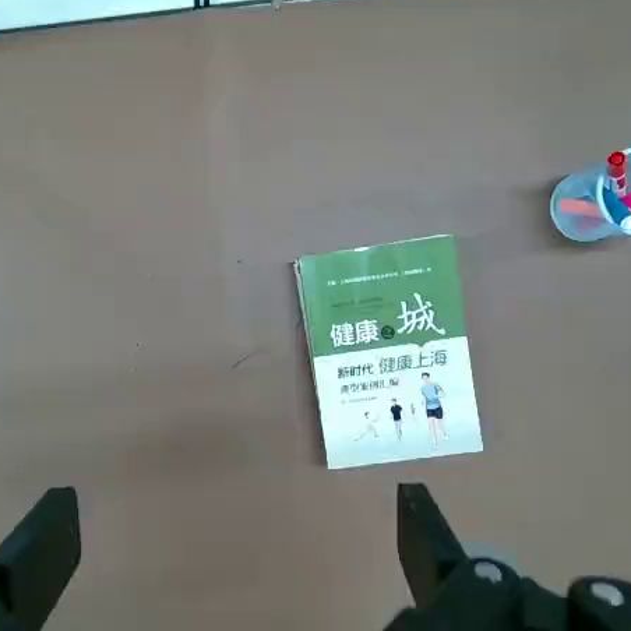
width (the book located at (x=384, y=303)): 7 inches
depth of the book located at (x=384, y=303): 24 inches
